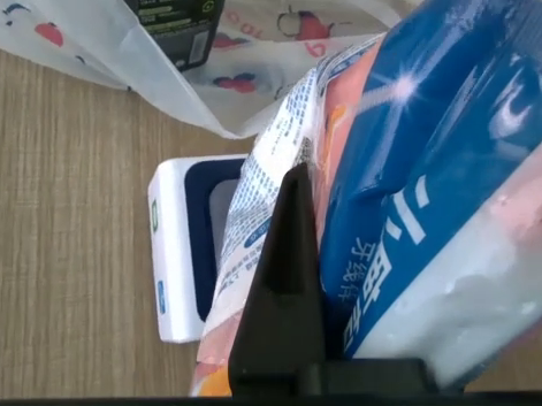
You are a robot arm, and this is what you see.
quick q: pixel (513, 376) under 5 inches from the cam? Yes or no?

no

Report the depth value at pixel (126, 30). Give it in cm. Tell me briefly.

Measured from the camera, pixel (126, 30) is 20.7 centimetres away.

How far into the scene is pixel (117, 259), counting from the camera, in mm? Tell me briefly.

The distance between the lens and pixel (117, 259) is 232 millimetres.

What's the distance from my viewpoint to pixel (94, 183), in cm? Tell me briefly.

The camera is separated from pixel (94, 183) by 23.7 centimetres.

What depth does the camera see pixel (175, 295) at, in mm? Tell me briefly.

Pixel (175, 295) is at a depth of 206 millimetres.

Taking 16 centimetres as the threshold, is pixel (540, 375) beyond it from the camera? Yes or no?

yes

